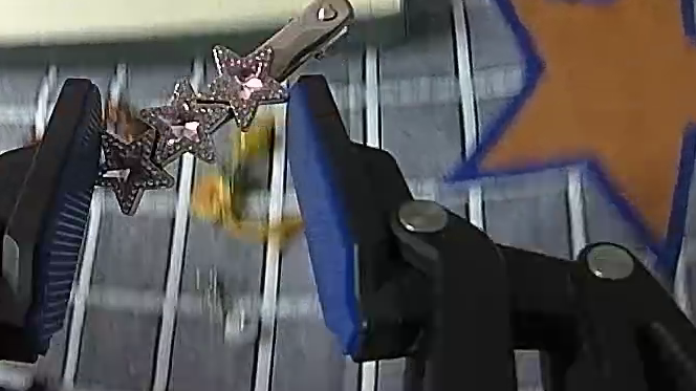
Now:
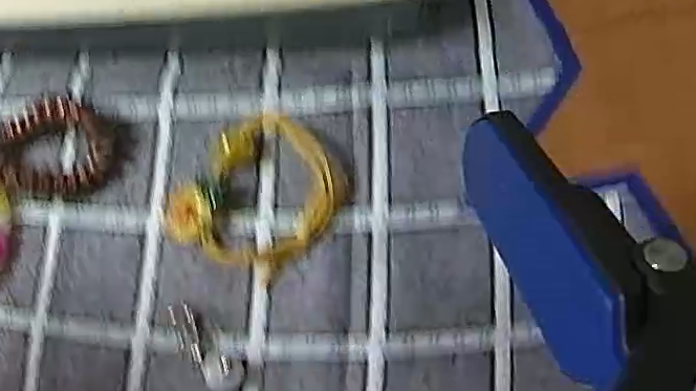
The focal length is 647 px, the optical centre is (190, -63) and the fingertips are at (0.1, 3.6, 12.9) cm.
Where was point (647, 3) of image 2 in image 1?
[607, 13]
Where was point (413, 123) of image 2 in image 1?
[401, 117]
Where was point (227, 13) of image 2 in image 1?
[242, 28]
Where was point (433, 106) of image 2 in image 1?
[418, 102]
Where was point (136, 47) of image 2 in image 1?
[166, 58]
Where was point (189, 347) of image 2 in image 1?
[212, 308]
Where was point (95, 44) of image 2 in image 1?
[131, 56]
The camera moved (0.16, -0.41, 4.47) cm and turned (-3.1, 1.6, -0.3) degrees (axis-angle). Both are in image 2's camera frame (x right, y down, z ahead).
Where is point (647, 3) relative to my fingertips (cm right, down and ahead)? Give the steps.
Match in image 1: (607, 13)
Lens distortion: too large to triangulate
Depth ~ 19.5 cm
Right of the camera ~ 16.9 cm
Down from the camera ~ 2.5 cm
Offset = (right, down, depth) - fingertips = (16.9, 2.5, 19.5) - (0.1, 3.6, 12.9) = (16.8, -1.1, 6.6) cm
Between the fingers? no
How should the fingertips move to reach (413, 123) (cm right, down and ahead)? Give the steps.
Match in image 1: (401, 117)
Lens distortion: large, but it mostly cancels out here
Corrected for the turn = (401, 117) rotated by (3.1, -1.6, 0.3) degrees = (378, 79)
Disparity in y = 79 - 123 = -44 px
Pixels from centre = 79 - (-63) = 142 px
Depth = (focal length * move down - pixels from centre * move ahead) / disparity = (647 * (-0.41) - 142 * 4.47) / (-44) = (-265.27 - 634.74) / (-44) = -900.01 / (-44) = 20.5 cm
Right of the camera ~ 7.6 cm
Down from the camera ~ 6.3 cm
Offset = (right, down, depth) - fingertips = (7.6, 6.3, 20.5) - (0.1, 3.6, 12.9) = (7.5, 2.7, 7.6) cm
Between the fingers? no
